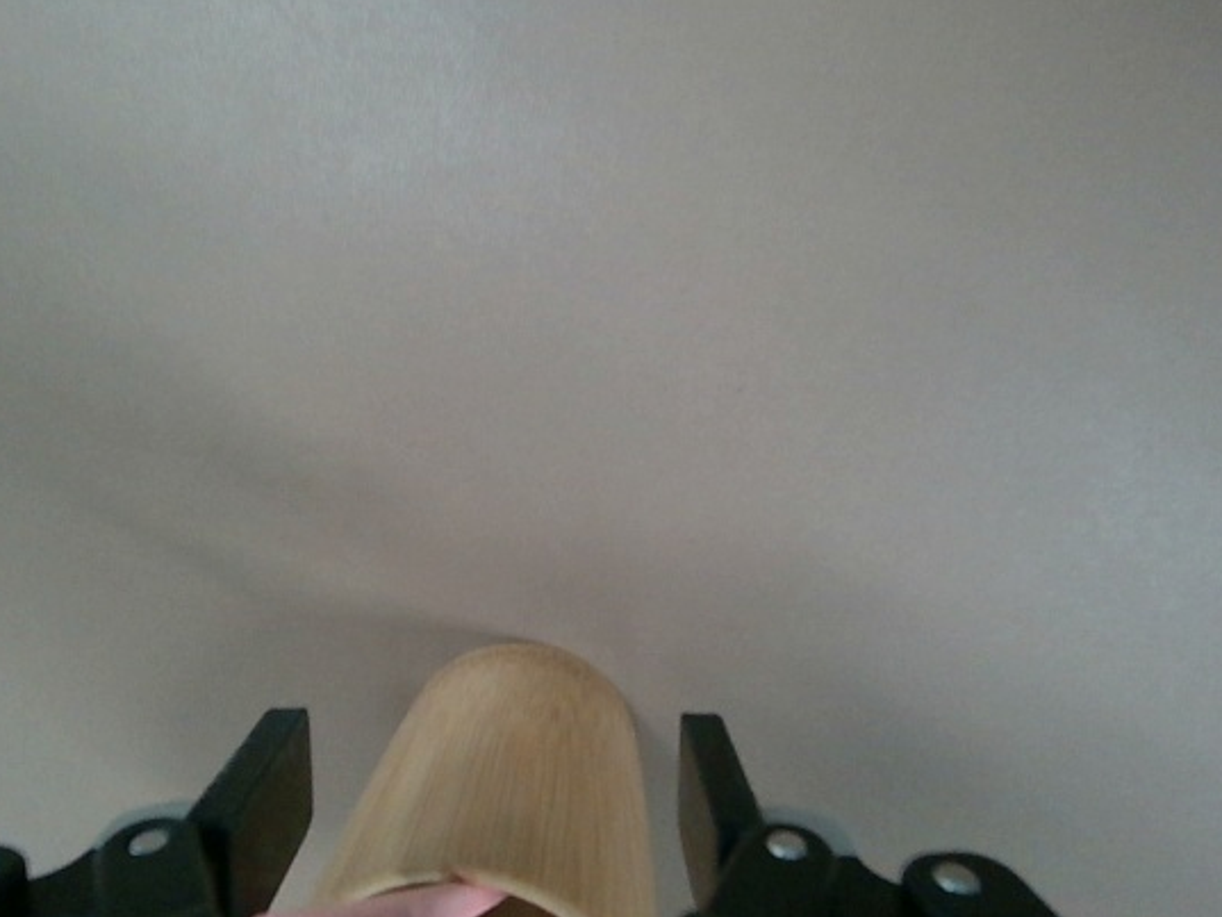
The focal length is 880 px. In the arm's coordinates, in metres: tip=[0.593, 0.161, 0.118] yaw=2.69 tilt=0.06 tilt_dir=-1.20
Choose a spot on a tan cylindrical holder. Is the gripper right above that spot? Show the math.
Tan cylindrical holder: at (504, 786)
Going straight down, the gripper lands at: (538, 589)
Error right in the picture ≈ -0.002 m
Error up in the picture ≈ -0.019 m
Picture right, in the arm's axes = (cos(yaw), sin(yaw)) = (cos(2.69), sin(2.69)) = (-0.900, 0.436)
Picture up, in the arm's axes = (-sin(yaw), cos(yaw)) = (-0.436, -0.900)
Move = error right × picture right + error up × picture up = -0.002 × (-0.900, 0.436) + (-0.019) × (-0.436, -0.900) = (0.010, 0.016) m
New position = tip + move = (0.593, 0.161) + (0.010, 0.016) = (0.603, 0.177) m
Distance to move = √(0.010² + 0.016²) = 0.019 m
Lined up (within 0.02 m)? 0.019 < 0.02, so yes
